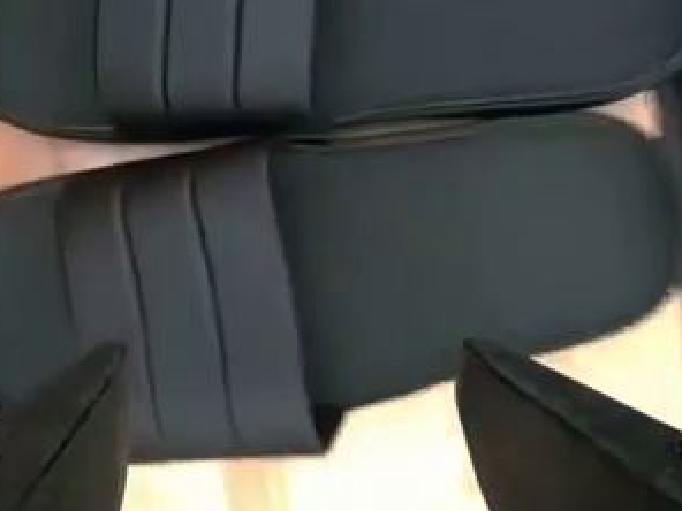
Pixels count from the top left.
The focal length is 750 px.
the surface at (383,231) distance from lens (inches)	10.8
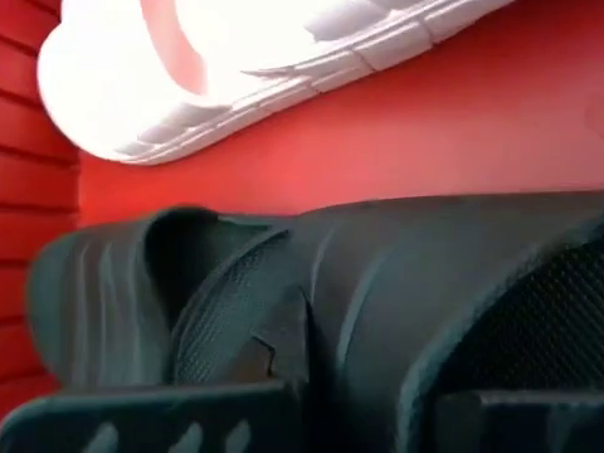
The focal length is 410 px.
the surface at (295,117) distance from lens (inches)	7.6
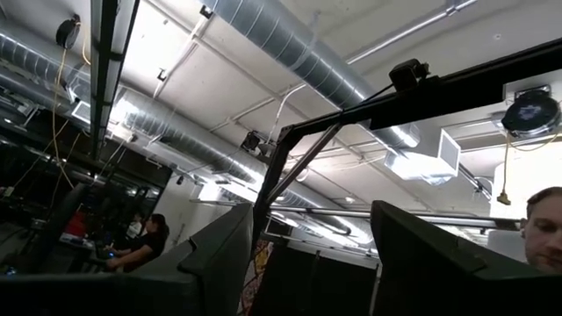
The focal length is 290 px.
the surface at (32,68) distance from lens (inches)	156.2
